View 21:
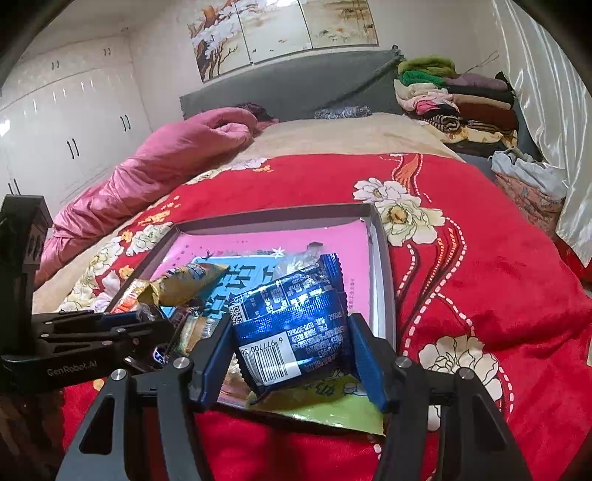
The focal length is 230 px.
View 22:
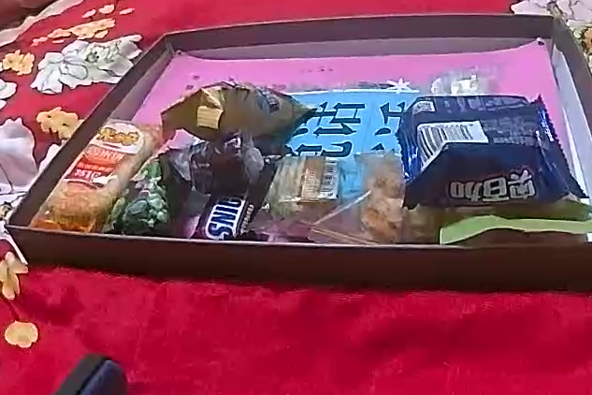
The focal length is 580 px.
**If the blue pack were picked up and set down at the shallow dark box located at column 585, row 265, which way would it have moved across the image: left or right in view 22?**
right

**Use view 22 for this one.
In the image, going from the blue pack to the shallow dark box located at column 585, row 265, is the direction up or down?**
down

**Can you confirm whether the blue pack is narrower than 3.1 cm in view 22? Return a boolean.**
false

